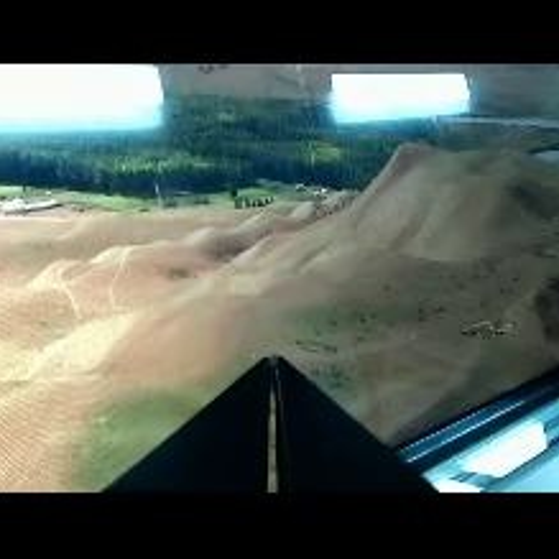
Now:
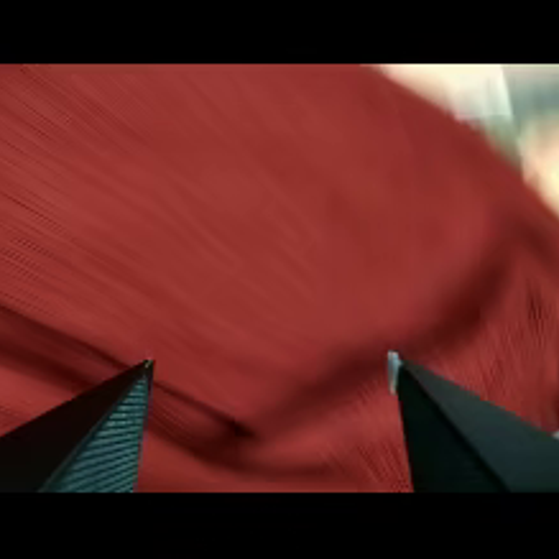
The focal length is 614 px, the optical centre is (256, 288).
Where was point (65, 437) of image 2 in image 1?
on the gripper
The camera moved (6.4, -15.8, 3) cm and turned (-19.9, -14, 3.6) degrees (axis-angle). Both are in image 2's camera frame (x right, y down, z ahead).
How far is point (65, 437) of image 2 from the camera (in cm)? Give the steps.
Match in image 1: it moves with the camera, so can't triangulate
Depth ≈ 8.5 cm
